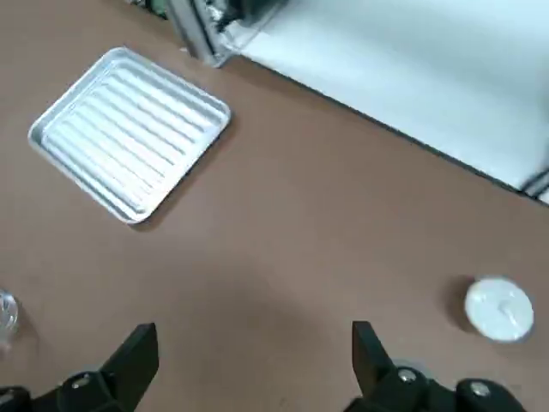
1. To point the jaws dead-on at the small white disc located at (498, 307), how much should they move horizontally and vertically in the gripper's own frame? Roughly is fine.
right 20 centimeters / down 4 centimeters
